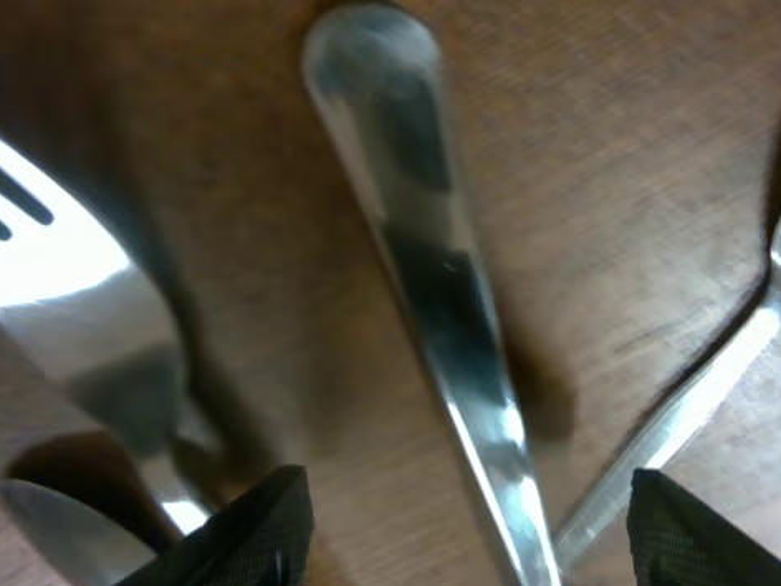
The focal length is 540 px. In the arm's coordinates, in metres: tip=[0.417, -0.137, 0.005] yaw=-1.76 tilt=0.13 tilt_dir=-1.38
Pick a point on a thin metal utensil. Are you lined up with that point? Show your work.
Thin metal utensil: pixel (32, 257)
Going straight down, the gripper lands at: (455, 452)
Offset right in the picture ≈ -0.065 m
Offset up in the picture ≈ 0.043 m
Picture right, in the arm's axes = (cos(yaw), sin(yaw)) = (cos(-1.76), sin(-1.76)) = (-0.188, -0.982)
Picture up, in the arm's axes = (-sin(yaw), cos(yaw)) = (0.982, -0.188)
Move = offset right × picture right + offset up × picture up = -0.065 × (-0.188, -0.982) + 0.043 × (0.982, -0.188) = (0.054, 0.056) m
Target = tip + move = (0.417, -0.137) + (0.054, 0.056) = (0.471, -0.081) m
Length of the move = √(0.054² + 0.056²) = 0.078 m
Lined up (within 0.02 m)? 0.078 ≥ 0.02, so no
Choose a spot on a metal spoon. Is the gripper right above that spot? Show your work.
Metal spoon: pixel (88, 547)
Going straight down, the gripper lands at: (455, 452)
Offset right in the picture ≈ -0.072 m
Offset up in the picture ≈ -0.017 m
Picture right, in the arm's axes = (cos(yaw), sin(yaw)) = (cos(-1.76), sin(-1.76)) = (-0.188, -0.982)
Picture up, in the arm's axes = (-sin(yaw), cos(yaw)) = (0.982, -0.188)
Move = offset right × picture right + offset up × picture up = -0.072 × (-0.188, -0.982) + (-0.017) × (0.982, -0.188) = (-0.003, 0.074) m
Target = tip + move = (0.417, -0.137) + (-0.003, 0.074) = (0.414, -0.063) m
Length of the move = √((-0.003)² + 0.074²) = 0.074 m
Lined up (within 0.02 m)? 0.074 ≥ 0.02, so no
